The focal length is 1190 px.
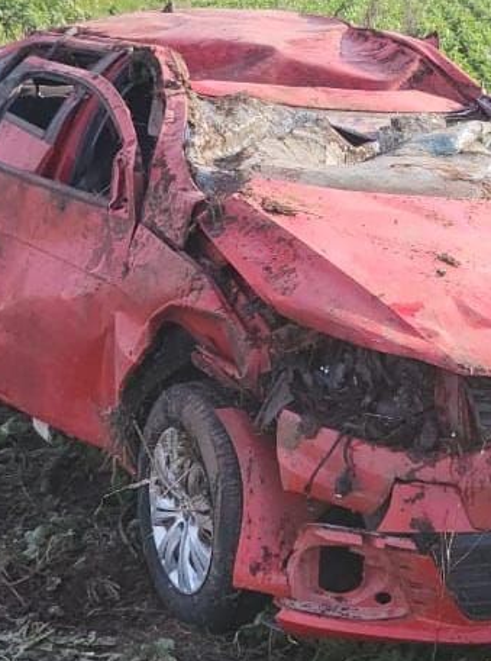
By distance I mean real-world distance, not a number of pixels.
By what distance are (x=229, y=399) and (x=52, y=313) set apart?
3.36ft

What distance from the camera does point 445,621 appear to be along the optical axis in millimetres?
3089

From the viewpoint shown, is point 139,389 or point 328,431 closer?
point 328,431

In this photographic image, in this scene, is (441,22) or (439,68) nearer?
(439,68)

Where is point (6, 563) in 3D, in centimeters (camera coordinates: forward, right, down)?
(405, -80, 78)

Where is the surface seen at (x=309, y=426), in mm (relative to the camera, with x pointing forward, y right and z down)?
(3229, 173, 261)

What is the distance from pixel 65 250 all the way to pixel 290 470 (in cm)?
154

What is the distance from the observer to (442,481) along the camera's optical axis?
10.1 ft

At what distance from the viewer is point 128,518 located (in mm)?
4405

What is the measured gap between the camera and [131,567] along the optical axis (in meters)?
4.07

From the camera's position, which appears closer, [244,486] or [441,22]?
[244,486]

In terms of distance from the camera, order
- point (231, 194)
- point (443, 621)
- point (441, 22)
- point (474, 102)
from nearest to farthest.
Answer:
point (443, 621), point (231, 194), point (474, 102), point (441, 22)

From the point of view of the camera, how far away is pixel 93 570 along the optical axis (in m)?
4.02

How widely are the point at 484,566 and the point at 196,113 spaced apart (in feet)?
6.82

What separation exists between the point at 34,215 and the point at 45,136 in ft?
1.26

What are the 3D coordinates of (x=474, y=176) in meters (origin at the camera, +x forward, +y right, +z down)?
(4.49, 0.87, -0.59)

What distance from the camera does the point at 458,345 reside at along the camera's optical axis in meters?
3.09

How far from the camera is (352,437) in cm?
319

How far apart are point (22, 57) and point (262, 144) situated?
157cm

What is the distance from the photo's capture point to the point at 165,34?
5.25 m

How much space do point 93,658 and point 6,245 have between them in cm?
185

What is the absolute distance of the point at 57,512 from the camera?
14.7ft

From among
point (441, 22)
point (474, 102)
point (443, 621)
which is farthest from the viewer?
point (441, 22)
